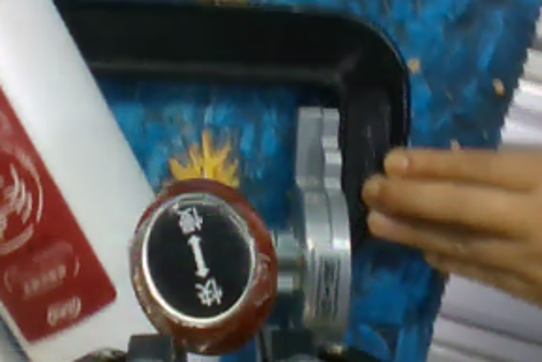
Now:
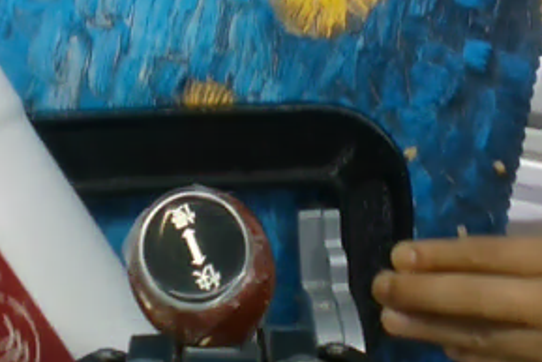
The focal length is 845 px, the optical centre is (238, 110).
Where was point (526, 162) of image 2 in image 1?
[526, 86]
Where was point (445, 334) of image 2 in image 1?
[427, 240]
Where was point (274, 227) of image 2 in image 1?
[274, 126]
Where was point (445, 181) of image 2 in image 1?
[444, 96]
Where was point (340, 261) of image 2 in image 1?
[335, 160]
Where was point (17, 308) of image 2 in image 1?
[24, 161]
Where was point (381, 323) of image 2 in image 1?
[367, 225]
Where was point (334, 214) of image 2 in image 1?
[334, 116]
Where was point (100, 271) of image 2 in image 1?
[103, 139]
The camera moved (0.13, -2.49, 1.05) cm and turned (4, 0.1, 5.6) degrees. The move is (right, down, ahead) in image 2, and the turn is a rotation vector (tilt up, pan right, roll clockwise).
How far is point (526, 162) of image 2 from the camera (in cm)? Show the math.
Match in image 1: (526, 86)
Lens distortion: small
With the camera's turn undone = (526, 86) rotated by (-4, -0.1, -5.6) degrees = (523, 117)
Parallax in y = 117 − 162 = -45 px
Pixels from centre = 117 − 110 = 7 px
Depth = (focal length × move down − pixels from centre × move ahead) / parallax = (845 × (-2.49) − 7 × 1.05) / (-45) = (-2104.05 − 7.35) / (-45) = -2111.4 / (-45) = 46.9 cm
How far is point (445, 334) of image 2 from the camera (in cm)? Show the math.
Match in image 1: (427, 240)
Lens distortion: small
With the camera's turn undone = (427, 240) rotated by (-4, -0.1, -5.6) degrees = (443, 282)
Parallax in y = 282 − 334 = -52 px
Pixels from centre = 282 − 110 = 172 px
Depth = (focal length × move down − pixels from centre × move ahead) / parallax = (845 × (-2.49) − 172 × 1.05) / (-52) = (-2104.05 − 180.6) / (-52) = -2284.65 / (-52) = 43.9 cm
